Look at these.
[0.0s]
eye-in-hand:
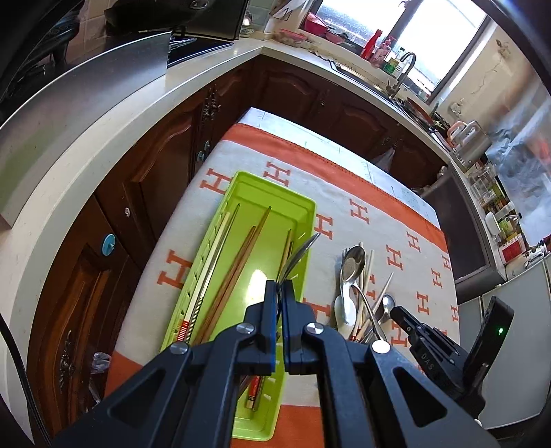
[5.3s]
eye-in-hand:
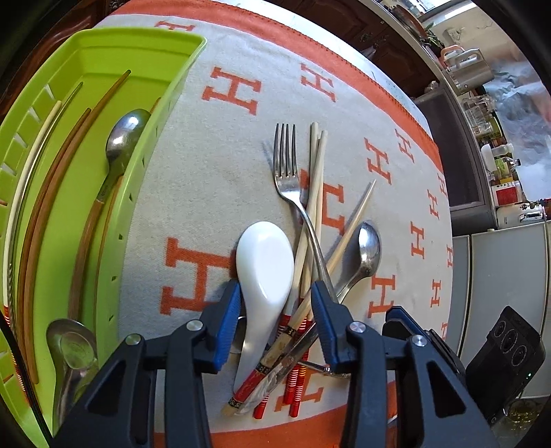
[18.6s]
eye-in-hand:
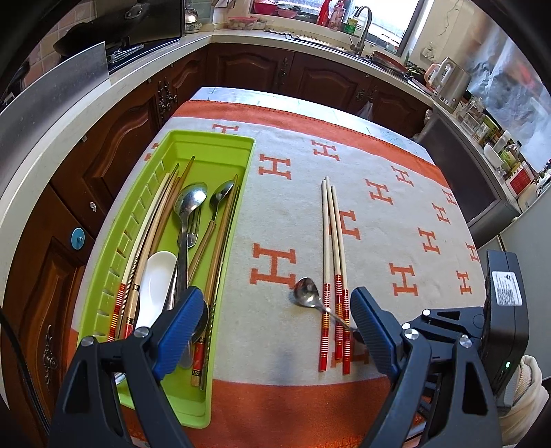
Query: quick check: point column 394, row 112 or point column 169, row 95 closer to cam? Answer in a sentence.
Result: Of point column 394, row 112 and point column 169, row 95, the lower depth value goes to point column 169, row 95.
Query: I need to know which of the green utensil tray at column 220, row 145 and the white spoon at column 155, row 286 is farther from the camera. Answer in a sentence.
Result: Of the green utensil tray at column 220, row 145 and the white spoon at column 155, row 286, the one with the larger depth is the green utensil tray.
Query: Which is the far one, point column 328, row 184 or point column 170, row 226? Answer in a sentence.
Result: Between point column 328, row 184 and point column 170, row 226, the more distant from the lens is point column 328, row 184.
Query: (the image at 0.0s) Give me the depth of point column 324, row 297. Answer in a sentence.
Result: The z-distance from the camera to point column 324, row 297 is 27.5 cm.
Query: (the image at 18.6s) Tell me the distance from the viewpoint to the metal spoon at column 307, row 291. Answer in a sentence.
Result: The metal spoon at column 307, row 291 appears at a camera distance of 19.7 cm.
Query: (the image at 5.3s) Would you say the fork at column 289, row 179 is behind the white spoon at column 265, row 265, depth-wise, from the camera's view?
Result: Yes
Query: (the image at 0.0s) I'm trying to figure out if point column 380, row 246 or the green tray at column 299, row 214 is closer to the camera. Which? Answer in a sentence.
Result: Of point column 380, row 246 and the green tray at column 299, row 214, the lower depth value goes to the green tray at column 299, row 214.
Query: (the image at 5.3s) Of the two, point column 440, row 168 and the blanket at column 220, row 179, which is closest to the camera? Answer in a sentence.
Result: Comparing point column 440, row 168 with the blanket at column 220, row 179, the nearer to the camera is the blanket at column 220, row 179.
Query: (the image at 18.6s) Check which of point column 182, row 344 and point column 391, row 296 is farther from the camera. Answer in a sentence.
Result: Depth comparison of point column 182, row 344 and point column 391, row 296: the farther is point column 391, row 296.
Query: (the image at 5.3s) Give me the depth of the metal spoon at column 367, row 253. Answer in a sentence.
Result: From where the picture was taken, the metal spoon at column 367, row 253 is about 16.7 cm away.
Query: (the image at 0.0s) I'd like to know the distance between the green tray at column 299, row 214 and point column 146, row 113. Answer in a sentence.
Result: The real-world distance between the green tray at column 299, row 214 and point column 146, row 113 is approximately 26.3 cm.
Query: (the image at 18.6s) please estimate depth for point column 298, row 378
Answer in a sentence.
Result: In camera coordinates, point column 298, row 378 has a depth of 16.1 cm.
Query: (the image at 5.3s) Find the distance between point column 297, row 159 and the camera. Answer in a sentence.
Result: The depth of point column 297, row 159 is 16.0 cm.
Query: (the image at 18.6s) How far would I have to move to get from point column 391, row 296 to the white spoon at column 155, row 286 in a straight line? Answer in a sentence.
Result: The distance from point column 391, row 296 to the white spoon at column 155, row 286 is 26.1 cm.
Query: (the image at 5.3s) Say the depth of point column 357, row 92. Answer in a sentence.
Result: Along the camera's viewing axis, point column 357, row 92 is 22.5 cm out.
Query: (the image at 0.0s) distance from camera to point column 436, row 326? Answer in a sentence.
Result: The depth at point column 436, row 326 is 32.5 cm.
